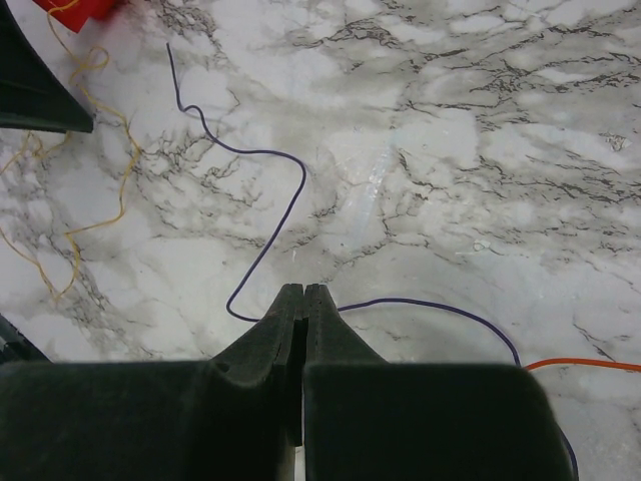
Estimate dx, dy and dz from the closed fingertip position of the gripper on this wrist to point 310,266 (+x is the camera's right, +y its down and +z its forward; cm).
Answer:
(-0.1, -0.6, 7.6)

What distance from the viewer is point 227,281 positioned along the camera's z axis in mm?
252

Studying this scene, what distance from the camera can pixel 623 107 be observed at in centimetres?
16.3

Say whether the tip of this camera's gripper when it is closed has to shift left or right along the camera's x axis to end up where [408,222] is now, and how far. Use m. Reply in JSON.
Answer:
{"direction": "right", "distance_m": 0.049}

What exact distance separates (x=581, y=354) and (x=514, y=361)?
26mm

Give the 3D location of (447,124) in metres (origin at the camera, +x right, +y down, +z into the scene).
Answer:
(0.062, -0.059, 0.196)

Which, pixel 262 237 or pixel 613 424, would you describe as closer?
pixel 613 424

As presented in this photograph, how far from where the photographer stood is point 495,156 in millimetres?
184

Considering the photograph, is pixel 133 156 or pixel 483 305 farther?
pixel 133 156

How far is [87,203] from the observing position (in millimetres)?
325

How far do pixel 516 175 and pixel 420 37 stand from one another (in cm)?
9.0

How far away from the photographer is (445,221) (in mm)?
193

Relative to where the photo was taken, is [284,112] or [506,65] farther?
[284,112]

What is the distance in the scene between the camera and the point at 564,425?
0.538ft

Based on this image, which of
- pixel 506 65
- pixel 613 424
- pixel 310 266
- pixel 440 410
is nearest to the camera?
pixel 440 410

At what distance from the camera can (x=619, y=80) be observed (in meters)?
0.164

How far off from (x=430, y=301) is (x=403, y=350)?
29mm

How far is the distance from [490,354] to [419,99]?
5.13 inches

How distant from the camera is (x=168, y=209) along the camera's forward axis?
11.05 inches

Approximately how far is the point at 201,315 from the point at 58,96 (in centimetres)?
20.8

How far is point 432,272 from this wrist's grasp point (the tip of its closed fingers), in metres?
0.075

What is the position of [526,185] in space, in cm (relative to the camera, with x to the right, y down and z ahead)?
(9.2, -2.6, 17.7)

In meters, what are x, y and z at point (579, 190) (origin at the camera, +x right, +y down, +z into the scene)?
(0.111, -0.022, 0.168)

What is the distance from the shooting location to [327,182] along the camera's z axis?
22.4 centimetres

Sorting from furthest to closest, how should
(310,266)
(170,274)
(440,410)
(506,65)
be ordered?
(170,274), (310,266), (506,65), (440,410)

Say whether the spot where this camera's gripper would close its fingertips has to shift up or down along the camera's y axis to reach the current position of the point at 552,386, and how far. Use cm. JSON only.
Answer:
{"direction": "down", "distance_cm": 4.2}

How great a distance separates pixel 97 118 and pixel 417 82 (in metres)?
0.270
